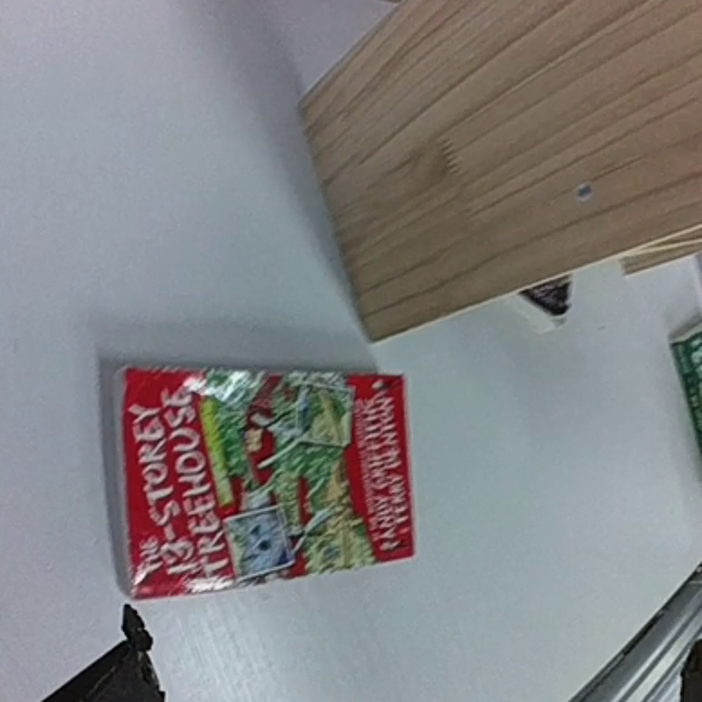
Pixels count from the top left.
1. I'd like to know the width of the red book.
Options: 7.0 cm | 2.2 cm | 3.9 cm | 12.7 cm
12.7 cm
